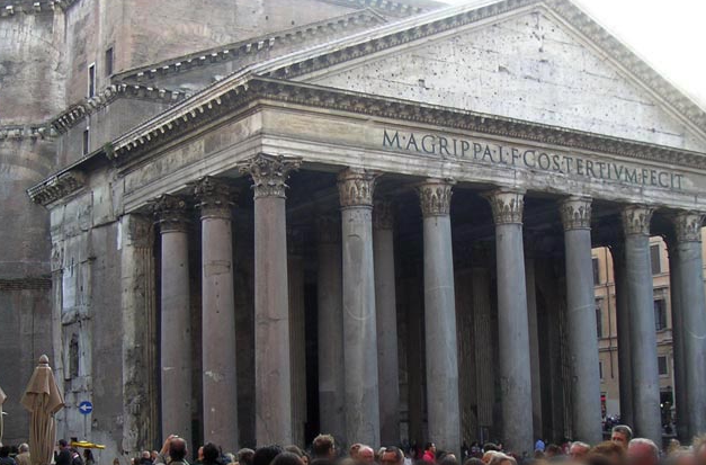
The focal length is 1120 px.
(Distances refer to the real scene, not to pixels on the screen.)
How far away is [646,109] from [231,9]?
10187 mm

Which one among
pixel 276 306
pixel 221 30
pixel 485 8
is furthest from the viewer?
pixel 221 30

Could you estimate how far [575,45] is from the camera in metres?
25.0

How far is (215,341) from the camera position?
2047 centimetres

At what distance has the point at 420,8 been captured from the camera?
3043cm

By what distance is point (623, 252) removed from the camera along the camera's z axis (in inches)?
1137

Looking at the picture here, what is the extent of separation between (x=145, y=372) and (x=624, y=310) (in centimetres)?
1216

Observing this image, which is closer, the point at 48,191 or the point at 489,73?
the point at 489,73

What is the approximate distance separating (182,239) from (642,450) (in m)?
17.0

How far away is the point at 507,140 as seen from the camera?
2301 cm

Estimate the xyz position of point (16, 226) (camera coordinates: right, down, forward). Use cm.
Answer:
(-882, -15, 2922)

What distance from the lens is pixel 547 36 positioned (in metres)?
24.4

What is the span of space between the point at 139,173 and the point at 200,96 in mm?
3822

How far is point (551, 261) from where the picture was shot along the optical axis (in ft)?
103

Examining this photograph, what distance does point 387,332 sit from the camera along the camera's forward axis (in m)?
22.7

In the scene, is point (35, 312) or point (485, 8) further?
point (35, 312)

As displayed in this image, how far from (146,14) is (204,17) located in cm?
153

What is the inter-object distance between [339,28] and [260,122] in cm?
761

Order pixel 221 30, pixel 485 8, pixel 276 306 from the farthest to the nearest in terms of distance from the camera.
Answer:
pixel 221 30, pixel 485 8, pixel 276 306

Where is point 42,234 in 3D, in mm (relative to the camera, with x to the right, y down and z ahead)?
(-8142, 60, 29225)

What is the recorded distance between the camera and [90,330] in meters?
25.6

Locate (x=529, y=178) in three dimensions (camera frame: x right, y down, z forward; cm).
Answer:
(365, -112, 2328)

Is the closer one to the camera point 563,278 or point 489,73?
point 489,73
